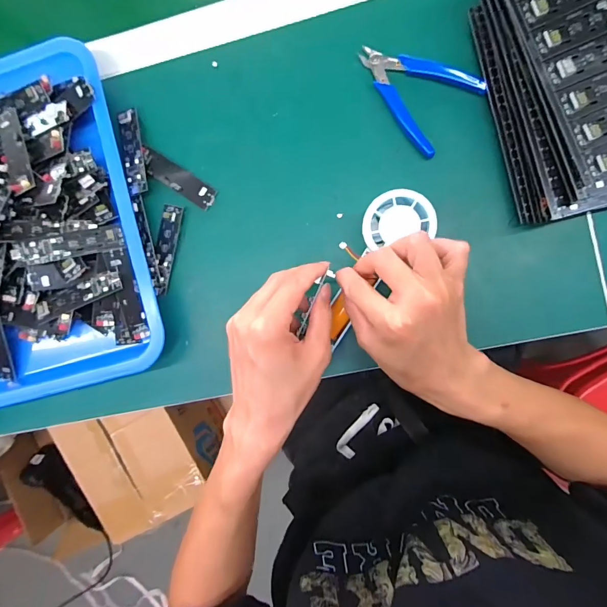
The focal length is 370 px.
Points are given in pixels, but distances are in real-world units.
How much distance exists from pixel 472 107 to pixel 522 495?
1.185ft

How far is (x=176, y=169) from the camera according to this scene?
37.2 centimetres

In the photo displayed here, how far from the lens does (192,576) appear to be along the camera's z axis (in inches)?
12.25

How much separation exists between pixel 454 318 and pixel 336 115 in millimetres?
226

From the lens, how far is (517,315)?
13.49 inches

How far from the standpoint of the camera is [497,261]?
1.128 ft

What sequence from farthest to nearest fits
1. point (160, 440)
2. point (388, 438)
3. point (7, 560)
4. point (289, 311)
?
point (7, 560) > point (160, 440) > point (388, 438) > point (289, 311)

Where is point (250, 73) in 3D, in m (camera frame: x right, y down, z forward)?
(-0.054, -0.233, 0.370)

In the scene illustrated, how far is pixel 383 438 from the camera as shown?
478 mm

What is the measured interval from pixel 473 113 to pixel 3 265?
453 millimetres

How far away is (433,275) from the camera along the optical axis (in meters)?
0.257

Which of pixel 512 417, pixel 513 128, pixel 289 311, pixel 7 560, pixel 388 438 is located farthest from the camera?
pixel 7 560

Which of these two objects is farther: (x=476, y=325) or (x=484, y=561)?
(x=476, y=325)

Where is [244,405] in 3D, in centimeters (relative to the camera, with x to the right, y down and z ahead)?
(-4.4, 7.6, 27.3)

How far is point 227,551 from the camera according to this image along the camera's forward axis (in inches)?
11.96

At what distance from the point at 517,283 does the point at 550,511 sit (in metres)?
0.200

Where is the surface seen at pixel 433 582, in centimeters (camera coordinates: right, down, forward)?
(9.7, 20.8, 27.2)

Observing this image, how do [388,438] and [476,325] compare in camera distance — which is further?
[388,438]

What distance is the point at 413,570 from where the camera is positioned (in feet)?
0.916

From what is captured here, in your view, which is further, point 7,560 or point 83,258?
point 7,560

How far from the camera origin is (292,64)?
363 mm

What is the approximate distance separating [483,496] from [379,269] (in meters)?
0.263

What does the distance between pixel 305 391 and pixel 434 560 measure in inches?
6.73
